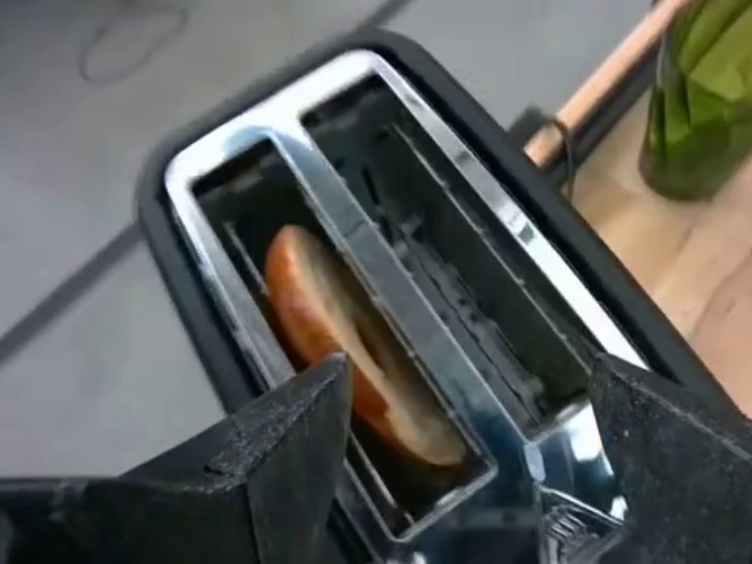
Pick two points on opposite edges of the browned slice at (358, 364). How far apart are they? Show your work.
True size ≈ 8.5 cm
Edge pixels: (272, 240), (428, 464)
Apparent size = √((428 − 272)² + (464 − 240)²) = 273 px
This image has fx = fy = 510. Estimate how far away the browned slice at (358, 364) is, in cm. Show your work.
Distance from the camera = focal length × true size / apparent size = 510 × 8.5 / 273 = 15.9 cm
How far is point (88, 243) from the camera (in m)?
1.45
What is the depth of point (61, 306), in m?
1.38
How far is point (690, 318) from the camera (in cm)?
32.5
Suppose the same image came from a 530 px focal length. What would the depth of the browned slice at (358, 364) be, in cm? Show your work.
Distance from the camera = focal length × true size / apparent size = 530 × 8.5 / 273 = 16.5 cm
